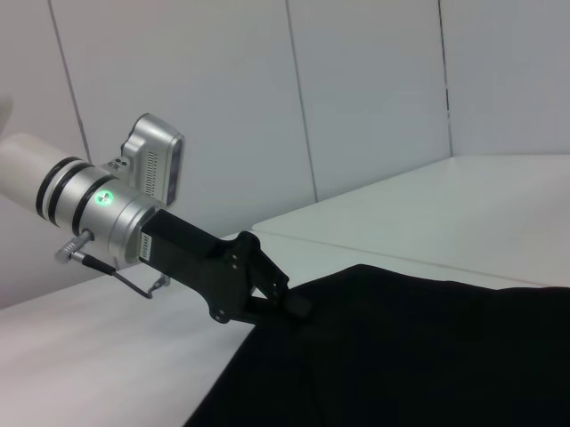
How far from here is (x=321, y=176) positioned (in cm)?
109.5

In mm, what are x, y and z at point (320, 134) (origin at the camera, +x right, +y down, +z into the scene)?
(59, -160, 1077)

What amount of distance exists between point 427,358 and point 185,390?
0.191 metres

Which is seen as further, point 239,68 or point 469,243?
point 239,68

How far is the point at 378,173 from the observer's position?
3.851ft

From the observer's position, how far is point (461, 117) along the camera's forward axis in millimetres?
1230

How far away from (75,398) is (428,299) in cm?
31.4

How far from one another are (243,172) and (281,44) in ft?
0.811

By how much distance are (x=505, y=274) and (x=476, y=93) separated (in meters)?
0.732

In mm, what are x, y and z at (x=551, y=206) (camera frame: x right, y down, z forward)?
(368, -11, 768)

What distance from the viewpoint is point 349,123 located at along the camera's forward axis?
3.643ft

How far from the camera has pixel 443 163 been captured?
48.57 inches

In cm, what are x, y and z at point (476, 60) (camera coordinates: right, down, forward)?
(39.7, -33.1, 116.4)

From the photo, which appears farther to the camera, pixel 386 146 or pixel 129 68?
pixel 386 146

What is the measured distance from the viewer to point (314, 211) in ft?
3.307

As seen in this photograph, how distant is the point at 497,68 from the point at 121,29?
74.9 centimetres

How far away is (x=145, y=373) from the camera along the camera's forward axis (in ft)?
1.561

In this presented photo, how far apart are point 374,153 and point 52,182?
80.3 cm

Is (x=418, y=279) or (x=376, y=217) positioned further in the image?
(x=376, y=217)

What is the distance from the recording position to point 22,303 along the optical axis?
0.742 m

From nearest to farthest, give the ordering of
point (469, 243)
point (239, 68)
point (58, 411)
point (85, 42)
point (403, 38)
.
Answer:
point (58, 411) → point (469, 243) → point (85, 42) → point (239, 68) → point (403, 38)

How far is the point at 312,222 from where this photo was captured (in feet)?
3.008

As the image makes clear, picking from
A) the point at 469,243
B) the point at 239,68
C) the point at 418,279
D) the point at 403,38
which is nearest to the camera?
the point at 418,279
